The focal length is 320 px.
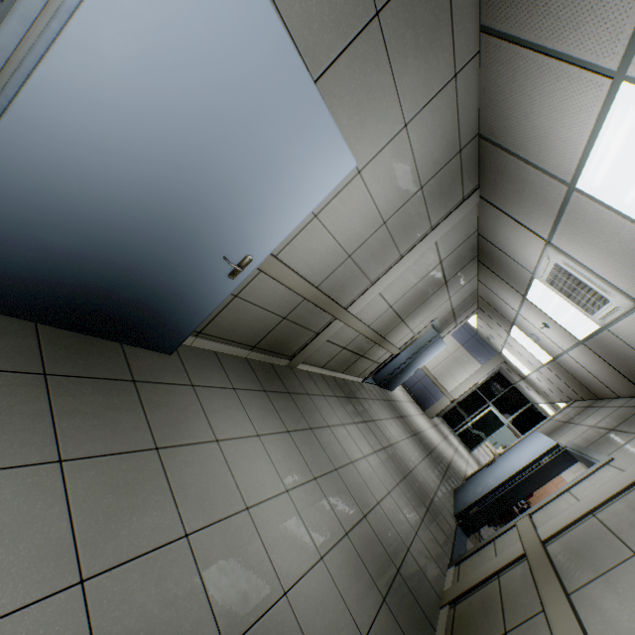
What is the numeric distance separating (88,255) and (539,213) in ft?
12.7

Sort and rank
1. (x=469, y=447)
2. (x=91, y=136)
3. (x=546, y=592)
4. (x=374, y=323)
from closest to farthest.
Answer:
(x=91, y=136)
(x=546, y=592)
(x=374, y=323)
(x=469, y=447)

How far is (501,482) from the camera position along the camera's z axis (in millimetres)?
5105

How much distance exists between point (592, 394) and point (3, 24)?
27.8ft

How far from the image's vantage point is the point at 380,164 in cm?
263

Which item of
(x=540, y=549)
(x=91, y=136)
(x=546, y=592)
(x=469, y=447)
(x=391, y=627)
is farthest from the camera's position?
(x=469, y=447)

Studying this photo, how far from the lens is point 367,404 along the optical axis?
6277mm

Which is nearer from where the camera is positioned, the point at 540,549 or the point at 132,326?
the point at 132,326

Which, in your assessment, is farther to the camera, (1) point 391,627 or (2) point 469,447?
(2) point 469,447

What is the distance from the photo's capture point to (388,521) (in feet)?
11.3

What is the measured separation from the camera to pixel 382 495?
3791 millimetres

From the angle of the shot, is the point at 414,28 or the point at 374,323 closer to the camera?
the point at 414,28

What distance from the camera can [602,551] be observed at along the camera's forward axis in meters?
2.18

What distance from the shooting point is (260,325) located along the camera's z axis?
3365 mm

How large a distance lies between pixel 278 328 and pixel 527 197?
290 centimetres

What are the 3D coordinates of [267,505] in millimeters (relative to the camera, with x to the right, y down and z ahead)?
(-351, 1319, 2227)

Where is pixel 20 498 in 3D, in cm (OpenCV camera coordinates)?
(-116, 71, 124)

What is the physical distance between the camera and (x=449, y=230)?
4.25 m

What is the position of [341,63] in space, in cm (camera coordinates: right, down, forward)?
(14, -149, 186)

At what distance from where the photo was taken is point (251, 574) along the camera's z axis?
1.76m

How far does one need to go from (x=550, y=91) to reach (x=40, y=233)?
3.15 metres

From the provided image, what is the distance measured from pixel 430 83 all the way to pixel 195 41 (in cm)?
175

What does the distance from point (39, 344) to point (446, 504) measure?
20.4 ft
